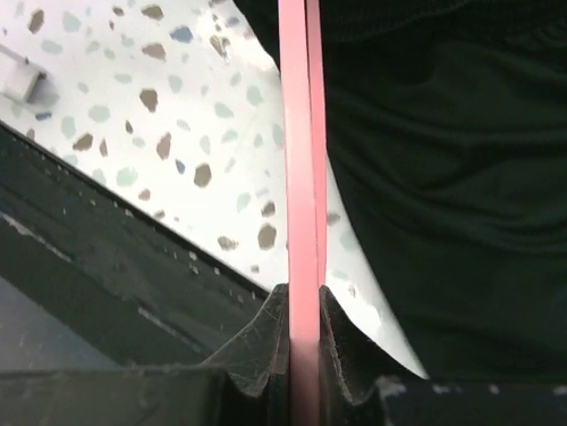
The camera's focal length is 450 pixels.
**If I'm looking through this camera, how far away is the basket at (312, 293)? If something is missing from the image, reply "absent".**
absent

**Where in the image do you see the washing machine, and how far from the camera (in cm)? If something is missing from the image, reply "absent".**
absent

**Locate the shorts with one point. If something is missing from the image, reply "absent".**
(481, 165)

